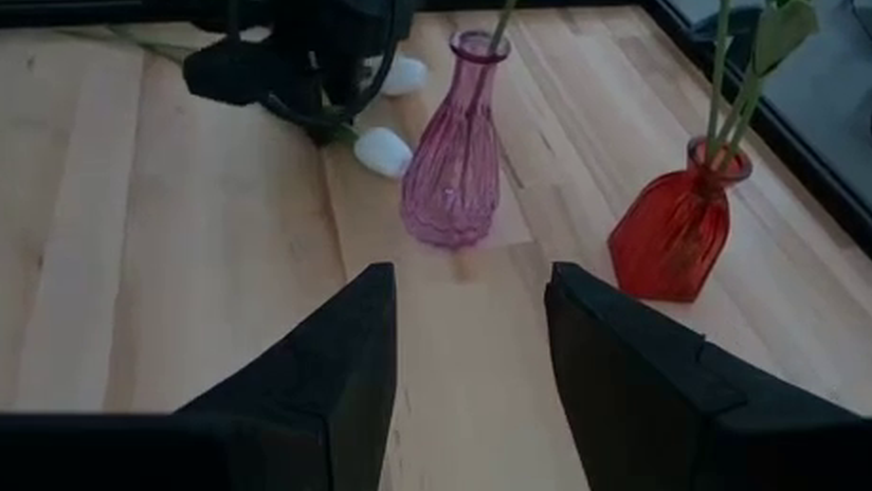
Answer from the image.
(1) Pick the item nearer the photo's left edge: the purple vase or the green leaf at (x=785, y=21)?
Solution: the purple vase
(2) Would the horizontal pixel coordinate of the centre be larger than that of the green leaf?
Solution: no
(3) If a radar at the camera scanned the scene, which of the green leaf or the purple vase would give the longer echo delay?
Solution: the purple vase
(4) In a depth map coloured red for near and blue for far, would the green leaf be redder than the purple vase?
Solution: yes
